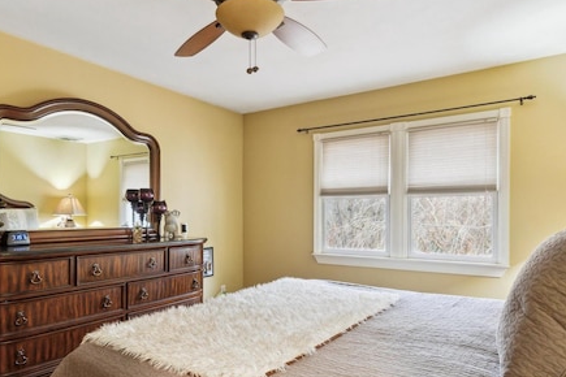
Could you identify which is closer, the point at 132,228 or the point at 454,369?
the point at 454,369

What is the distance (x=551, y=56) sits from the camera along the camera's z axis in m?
3.14

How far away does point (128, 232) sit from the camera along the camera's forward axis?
10.2 feet

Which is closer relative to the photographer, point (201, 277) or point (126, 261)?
point (126, 261)

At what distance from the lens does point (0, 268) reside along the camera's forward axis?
1.90 meters

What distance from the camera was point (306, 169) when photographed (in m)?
4.21

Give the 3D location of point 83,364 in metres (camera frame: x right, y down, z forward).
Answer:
(-0.73, 0.65, 1.30)

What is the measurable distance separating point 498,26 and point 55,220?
3.33 meters

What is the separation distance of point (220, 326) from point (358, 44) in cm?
221

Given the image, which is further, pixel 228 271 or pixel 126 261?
pixel 228 271

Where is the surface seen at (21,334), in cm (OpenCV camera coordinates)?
(-147, 82, 197)

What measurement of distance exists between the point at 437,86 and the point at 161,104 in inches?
101

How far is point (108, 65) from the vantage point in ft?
10.1

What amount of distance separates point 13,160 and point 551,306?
2.94 m

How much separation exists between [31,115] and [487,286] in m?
3.76

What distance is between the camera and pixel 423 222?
3.62 m

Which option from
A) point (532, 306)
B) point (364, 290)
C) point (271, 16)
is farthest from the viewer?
point (364, 290)

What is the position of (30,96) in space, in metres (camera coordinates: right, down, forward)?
(-1.81, -0.65, 2.60)

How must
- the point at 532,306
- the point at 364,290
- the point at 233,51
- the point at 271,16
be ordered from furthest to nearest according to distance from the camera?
1. the point at 233,51
2. the point at 364,290
3. the point at 271,16
4. the point at 532,306

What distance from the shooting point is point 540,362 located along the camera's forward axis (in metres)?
0.90

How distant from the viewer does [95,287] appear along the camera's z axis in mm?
2347

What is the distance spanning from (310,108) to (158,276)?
246 centimetres

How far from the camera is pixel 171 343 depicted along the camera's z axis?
4.40 feet
